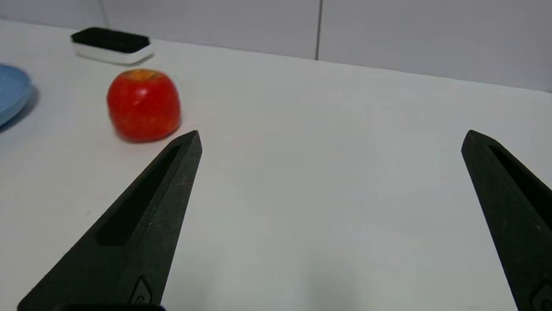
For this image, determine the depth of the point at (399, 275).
Depth: 271 millimetres.

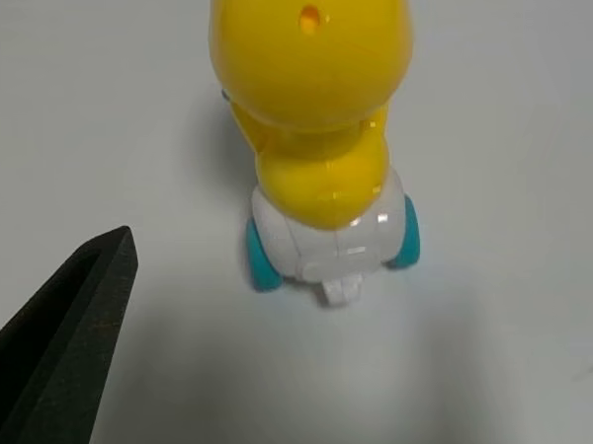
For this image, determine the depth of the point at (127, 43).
Depth: 295 millimetres.

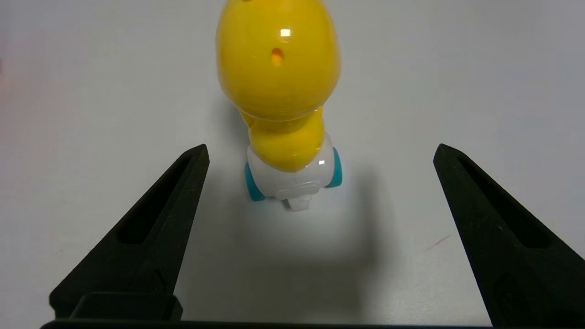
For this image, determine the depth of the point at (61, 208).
Depth: 193 millimetres.

